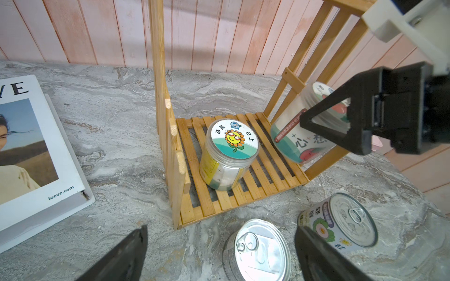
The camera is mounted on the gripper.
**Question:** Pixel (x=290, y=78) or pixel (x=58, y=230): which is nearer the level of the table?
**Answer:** Pixel (x=58, y=230).

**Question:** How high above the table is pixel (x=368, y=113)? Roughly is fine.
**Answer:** 22 cm.

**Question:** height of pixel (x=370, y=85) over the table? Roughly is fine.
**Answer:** 24 cm.

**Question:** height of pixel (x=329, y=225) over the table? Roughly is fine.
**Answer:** 7 cm.

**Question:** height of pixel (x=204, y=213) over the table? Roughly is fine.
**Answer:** 2 cm.

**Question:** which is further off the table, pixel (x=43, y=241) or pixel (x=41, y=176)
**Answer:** Pixel (x=41, y=176).

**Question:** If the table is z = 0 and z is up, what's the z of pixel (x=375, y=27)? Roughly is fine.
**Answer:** 26 cm.

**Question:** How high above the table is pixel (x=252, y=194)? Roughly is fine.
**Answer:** 2 cm.

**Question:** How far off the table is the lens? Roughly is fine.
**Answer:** 27 cm.

